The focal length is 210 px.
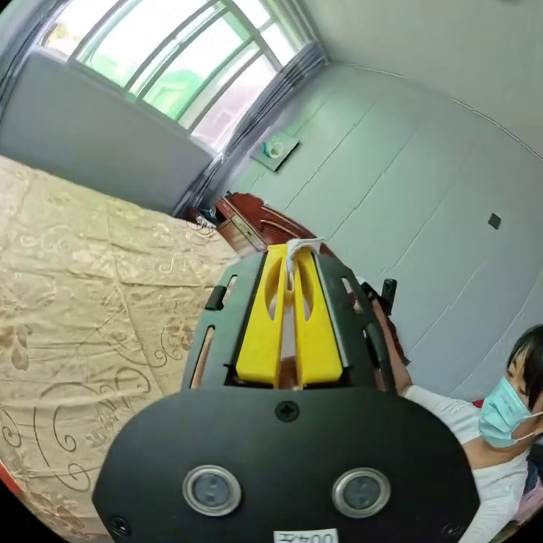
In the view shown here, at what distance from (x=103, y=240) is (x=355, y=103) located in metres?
3.42

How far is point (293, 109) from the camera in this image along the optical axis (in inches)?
107.31

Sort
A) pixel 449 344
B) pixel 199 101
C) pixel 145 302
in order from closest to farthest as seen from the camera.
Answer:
1. pixel 145 302
2. pixel 449 344
3. pixel 199 101

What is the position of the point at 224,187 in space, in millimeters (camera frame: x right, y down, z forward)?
(-795, -1378, 3225)

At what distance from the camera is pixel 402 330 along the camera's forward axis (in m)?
1.81

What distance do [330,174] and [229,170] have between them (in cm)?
173.1

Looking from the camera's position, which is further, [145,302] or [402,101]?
[402,101]

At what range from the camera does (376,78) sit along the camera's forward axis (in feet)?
6.66

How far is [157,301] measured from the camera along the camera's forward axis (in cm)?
119.1

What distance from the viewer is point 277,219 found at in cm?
262.9

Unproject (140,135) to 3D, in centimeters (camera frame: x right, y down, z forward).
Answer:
(-172.5, -167.1, 198.9)

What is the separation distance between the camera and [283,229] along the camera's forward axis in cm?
254.2

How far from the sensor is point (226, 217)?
2.83m

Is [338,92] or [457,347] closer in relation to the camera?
[457,347]

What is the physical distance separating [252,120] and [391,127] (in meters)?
2.08

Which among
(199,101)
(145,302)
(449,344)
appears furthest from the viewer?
(199,101)

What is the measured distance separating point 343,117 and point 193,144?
7.303 feet

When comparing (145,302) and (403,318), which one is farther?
(403,318)

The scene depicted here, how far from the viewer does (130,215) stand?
1.66m

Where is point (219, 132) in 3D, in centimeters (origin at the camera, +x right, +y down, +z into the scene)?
(-87.1, -217.5, 279.9)

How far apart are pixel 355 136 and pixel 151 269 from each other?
275.7cm

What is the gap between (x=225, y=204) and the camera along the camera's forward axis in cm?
294.1

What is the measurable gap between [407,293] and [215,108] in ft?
11.63
